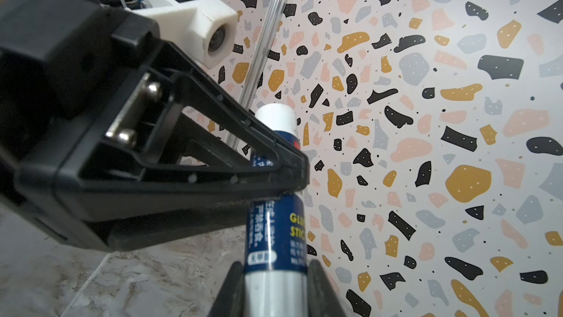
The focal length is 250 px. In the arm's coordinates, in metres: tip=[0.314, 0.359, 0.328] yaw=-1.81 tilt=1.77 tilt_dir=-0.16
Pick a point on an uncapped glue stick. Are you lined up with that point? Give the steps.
Uncapped glue stick: pixel (277, 227)
Spot straight below the gripper: (273, 273)
Offset right in the image ≈ -0.005 m
Offset up in the image ≈ 0.003 m
Image right, in the arm's axes = (cos(yaw), sin(yaw)) = (cos(-1.81), sin(-1.81)) = (-0.237, -0.972)
Image up, in the arm's axes = (-sin(yaw), cos(yaw)) = (0.972, -0.237)
Move = offset right * image right + offset up * image up = -0.005 * (-0.237, -0.972) + 0.003 * (0.972, -0.237) = (0.004, 0.004) m
Target = tip + move = (0.314, 0.359) + (0.004, 0.004) = (0.318, 0.363) m
Length of the move = sqrt(0.004^2 + 0.004^2) = 0.006 m
Lined up (within 0.02 m)? 0.006 < 0.02, so yes
